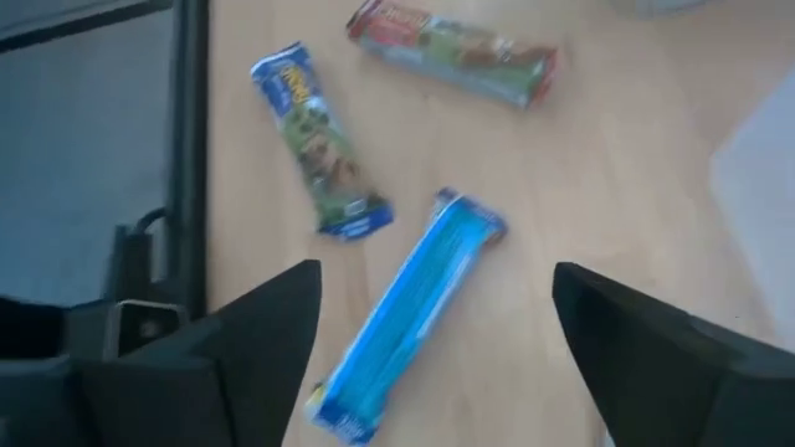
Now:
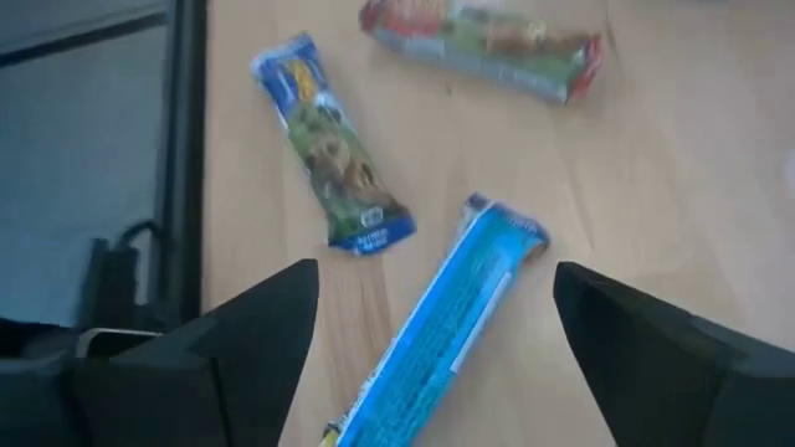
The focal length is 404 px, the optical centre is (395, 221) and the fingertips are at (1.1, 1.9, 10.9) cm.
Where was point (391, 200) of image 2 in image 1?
[372, 193]
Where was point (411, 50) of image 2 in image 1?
[393, 57]
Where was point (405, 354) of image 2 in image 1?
[379, 325]
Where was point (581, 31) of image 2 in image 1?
[541, 45]
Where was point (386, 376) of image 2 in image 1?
[364, 343]
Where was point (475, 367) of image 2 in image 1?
[439, 333]
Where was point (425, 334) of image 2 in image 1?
[397, 308]
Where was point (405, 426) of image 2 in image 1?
[379, 382]
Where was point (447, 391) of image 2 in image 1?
[415, 353]
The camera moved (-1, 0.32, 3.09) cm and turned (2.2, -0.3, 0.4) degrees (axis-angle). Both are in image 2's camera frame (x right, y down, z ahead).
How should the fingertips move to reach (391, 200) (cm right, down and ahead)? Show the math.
Match in image 1: (372, 193)
Lens distortion: small
Corrected for the turn = (372, 193) rotated by (-2.2, 0.3, -0.4) degrees = (374, 209)
Shift in x = 374 - 391 = -17 px
Pixels from centre = 374 - 395 = -21 px
Depth = (focal length × move right - pixels from centre × move ahead) / shift = (404 × (-1) - (-21) × 3.09) / (-17) = (-404 - (-64.89)) / (-17) = -339.11 / (-17) = 19.9 cm
Right of the camera = (x - centre x) × depth / focal length = (391 - 395) × 19.9 / 404 = -0.2 cm
Down from the camera = (y - centre y) × depth / focal length = (200 - 221) × 19.9 / 404 = -1.0 cm
Offset = (right, down, depth) - fingertips = (-0.2, -1.0, 19.9) - (1.1, 1.9, 10.9) = (-1.3, -2.9, 9.0) cm
If I closed now, would that point be between the fingertips? no
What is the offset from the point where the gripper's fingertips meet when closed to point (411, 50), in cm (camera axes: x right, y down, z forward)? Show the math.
Match in image 1: (393, 57)
Lens distortion: small
Corrected for the turn = (393, 57) rotated by (-2.2, 0.3, -0.4) degrees = (394, 75)
Shift in y = 75 - 50 = 25 px
Pixels from centre = 75 - 221 = -146 px
Depth = (focal length × move down - pixels from centre × move ahead) / shift = (404 × 0.32 - (-146) × 3.09) / 25 = (129.28 - (-451.14)) / 25 = 580.42 / 25 = 23.2 cm
Right of the camera = (x - centre x) × depth / focal length = (411 - 395) × 23.2 / 404 = 0.9 cm
Down from the camera = (y - centre y) × depth / focal length = (50 - 221) × 23.2 / 404 = -9.8 cm
Offset = (right, down, depth) - fingertips = (0.9, -9.8, 23.2) - (1.1, 1.9, 10.9) = (-0.2, -11.7, 12.3) cm
If I closed now, would that point be between the fingertips? no
